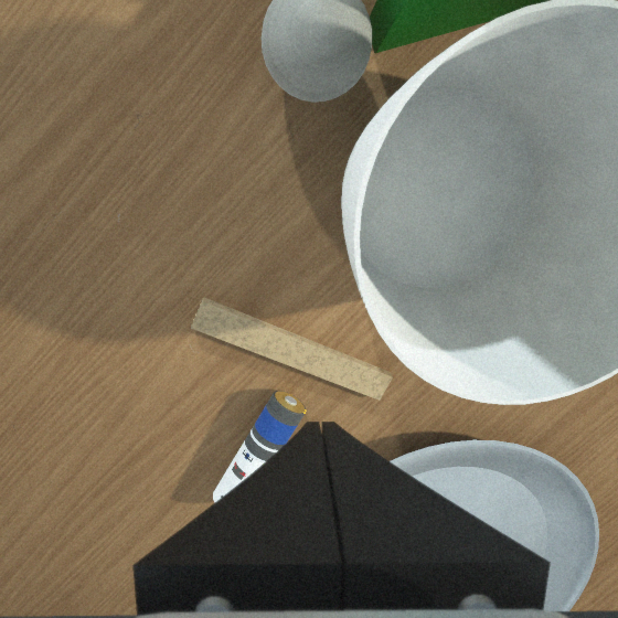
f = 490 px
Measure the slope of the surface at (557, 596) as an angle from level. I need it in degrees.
28

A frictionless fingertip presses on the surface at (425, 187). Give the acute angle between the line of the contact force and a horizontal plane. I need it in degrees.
90

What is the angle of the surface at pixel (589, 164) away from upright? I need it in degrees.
9

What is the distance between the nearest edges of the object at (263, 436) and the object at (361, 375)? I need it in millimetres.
15

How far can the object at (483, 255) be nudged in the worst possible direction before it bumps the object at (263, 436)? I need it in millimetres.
71

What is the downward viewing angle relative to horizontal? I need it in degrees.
69

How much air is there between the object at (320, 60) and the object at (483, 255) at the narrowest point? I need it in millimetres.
13

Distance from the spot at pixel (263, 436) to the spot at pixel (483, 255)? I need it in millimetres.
133

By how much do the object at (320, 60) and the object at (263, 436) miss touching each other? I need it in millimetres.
130

